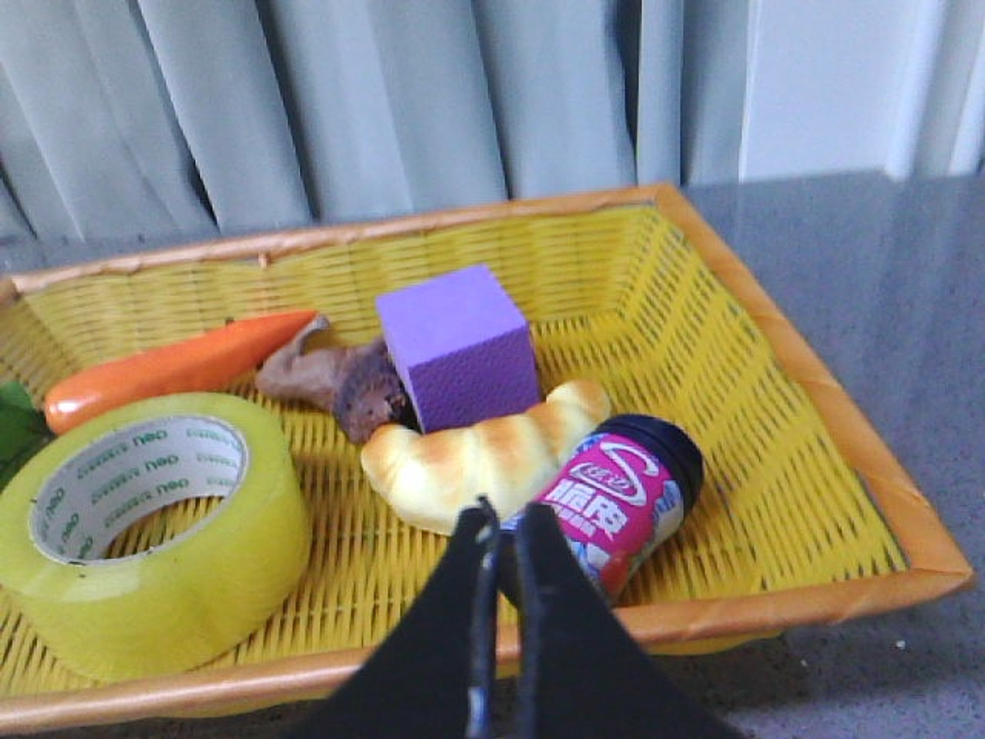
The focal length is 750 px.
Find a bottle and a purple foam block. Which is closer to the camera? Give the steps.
Bottle: at (627, 488), depth ≈ 26.8 cm
Purple foam block: at (456, 334), depth ≈ 34.1 cm
Depths: 26.8 < 34.1
Closer to the camera: bottle
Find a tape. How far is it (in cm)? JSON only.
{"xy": [162, 608], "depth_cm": 25.8}
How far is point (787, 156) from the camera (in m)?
0.594
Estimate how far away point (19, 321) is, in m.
0.422
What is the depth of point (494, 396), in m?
0.354
